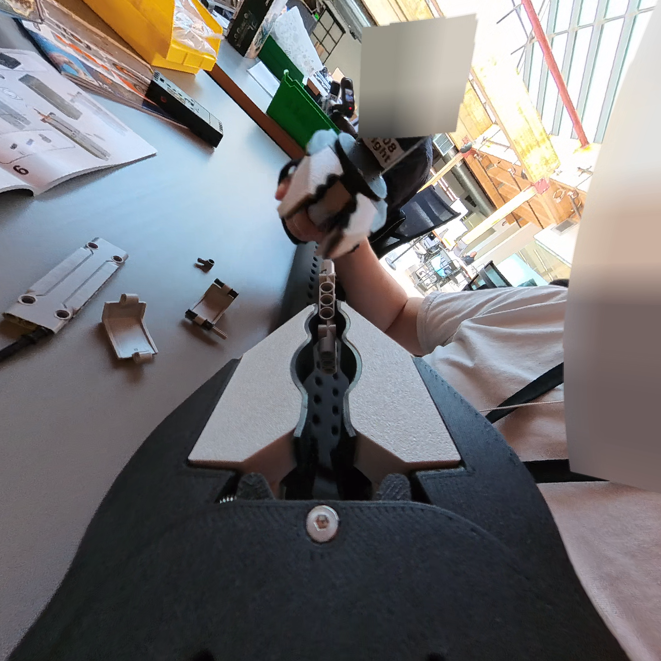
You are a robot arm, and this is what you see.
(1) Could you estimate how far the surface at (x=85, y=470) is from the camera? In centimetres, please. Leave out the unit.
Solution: 13.9
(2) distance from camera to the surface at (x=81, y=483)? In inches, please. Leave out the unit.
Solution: 5.3
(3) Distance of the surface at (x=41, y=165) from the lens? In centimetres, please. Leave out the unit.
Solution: 20.8
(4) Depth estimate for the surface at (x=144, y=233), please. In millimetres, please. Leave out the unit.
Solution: 253
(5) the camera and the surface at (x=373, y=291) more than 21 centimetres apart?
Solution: Yes.
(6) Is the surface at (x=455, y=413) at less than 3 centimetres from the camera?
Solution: No.
